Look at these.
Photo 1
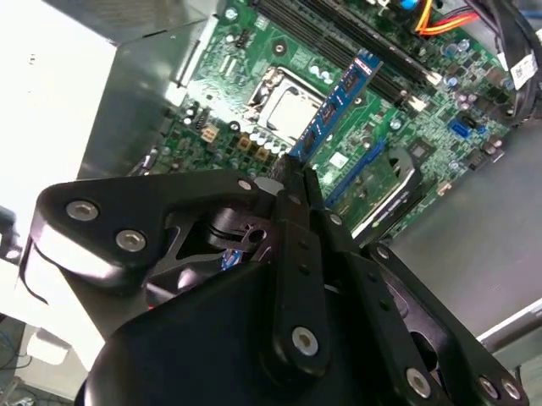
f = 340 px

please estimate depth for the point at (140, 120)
229 mm.

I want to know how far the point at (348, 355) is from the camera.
76 mm.

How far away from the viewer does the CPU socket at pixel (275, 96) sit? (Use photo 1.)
273 mm.

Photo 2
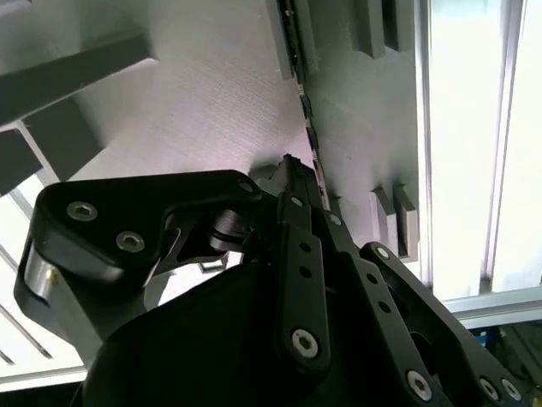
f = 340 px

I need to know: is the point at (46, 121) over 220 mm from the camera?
No.

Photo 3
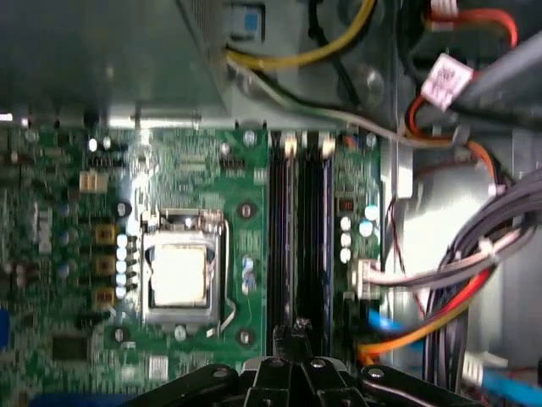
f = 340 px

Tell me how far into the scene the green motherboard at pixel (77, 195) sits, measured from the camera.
200 mm.

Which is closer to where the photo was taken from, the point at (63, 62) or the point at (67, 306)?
The point at (63, 62).

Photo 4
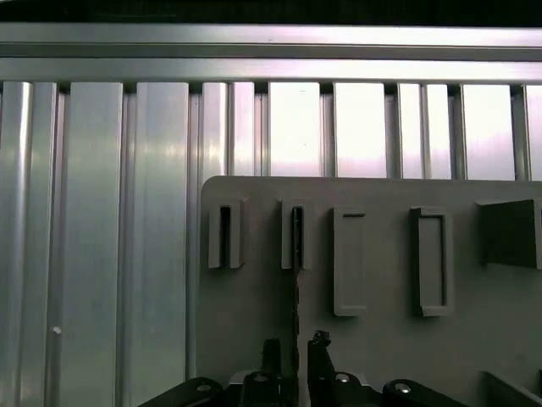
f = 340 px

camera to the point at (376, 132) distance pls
201 mm.

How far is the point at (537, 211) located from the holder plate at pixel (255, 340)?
155 mm.

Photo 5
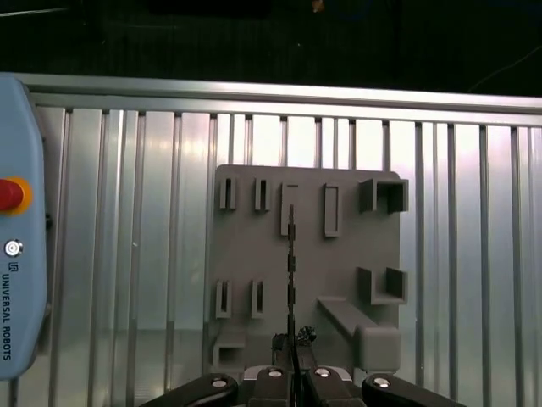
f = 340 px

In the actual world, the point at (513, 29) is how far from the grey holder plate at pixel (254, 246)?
1457 mm.

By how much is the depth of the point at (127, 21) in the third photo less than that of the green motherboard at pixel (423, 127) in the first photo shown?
174 mm.

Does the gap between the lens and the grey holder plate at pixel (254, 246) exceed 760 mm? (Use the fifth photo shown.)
No.

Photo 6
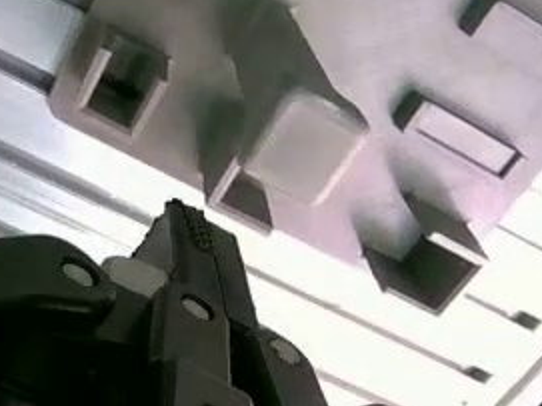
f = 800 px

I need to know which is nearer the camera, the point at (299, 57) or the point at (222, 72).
The point at (299, 57).

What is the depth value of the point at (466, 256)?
368 mm.

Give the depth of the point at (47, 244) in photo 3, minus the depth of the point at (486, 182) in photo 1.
-73 mm.

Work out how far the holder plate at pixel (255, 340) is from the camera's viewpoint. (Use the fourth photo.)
186 mm.

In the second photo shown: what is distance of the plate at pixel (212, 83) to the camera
159 mm.

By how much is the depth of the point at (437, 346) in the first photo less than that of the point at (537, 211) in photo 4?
58 mm.

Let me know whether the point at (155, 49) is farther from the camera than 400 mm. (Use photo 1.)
No.

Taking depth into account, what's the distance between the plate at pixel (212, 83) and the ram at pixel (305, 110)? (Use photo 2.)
47 mm.

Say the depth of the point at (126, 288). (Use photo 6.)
131 mm.

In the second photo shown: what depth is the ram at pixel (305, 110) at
149 mm.

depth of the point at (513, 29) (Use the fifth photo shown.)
1239 mm.

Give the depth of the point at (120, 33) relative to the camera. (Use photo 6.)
347 mm.

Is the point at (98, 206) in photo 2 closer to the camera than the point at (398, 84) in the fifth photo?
Yes.

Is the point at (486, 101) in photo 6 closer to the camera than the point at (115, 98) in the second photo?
No.

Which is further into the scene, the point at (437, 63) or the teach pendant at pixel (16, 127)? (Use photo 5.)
The point at (437, 63).

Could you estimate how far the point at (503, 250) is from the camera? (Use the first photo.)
230 mm.

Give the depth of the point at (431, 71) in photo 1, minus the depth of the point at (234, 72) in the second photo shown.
84 mm.

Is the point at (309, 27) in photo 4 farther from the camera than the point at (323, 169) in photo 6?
No.

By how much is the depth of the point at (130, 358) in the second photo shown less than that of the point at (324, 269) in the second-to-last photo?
311 mm.

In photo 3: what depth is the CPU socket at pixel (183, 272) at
195 mm.

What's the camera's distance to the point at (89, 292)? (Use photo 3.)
200 mm.

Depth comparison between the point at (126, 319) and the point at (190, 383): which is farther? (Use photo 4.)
The point at (126, 319).

